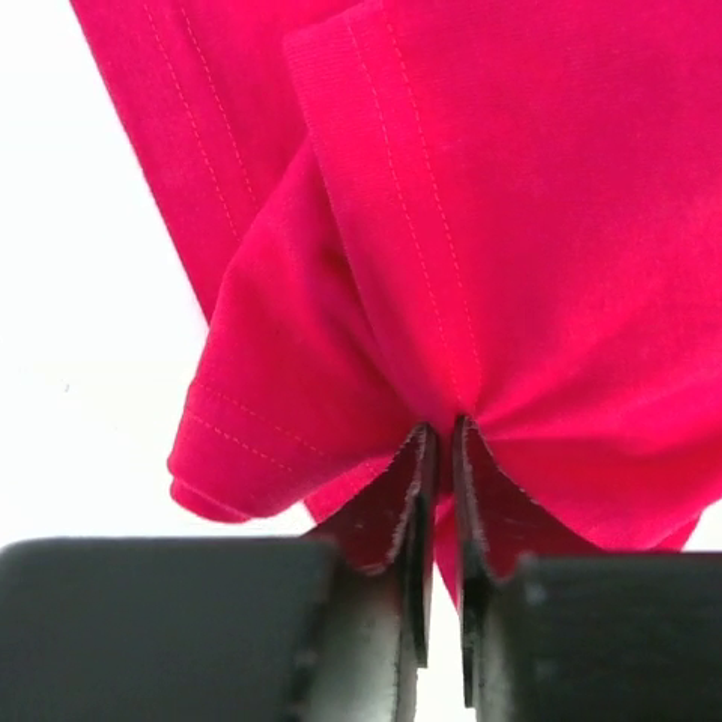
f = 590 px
Operator: In which direction and by how much should the end effector translate sideways to align with the red fabric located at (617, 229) in m? Roughly is fine.
Robot: right: 0.04
Operator: Along the approach axis only, how far from the fingertips to the red fabric in m? Roughly is fine. Number only.
Robot: 0.03
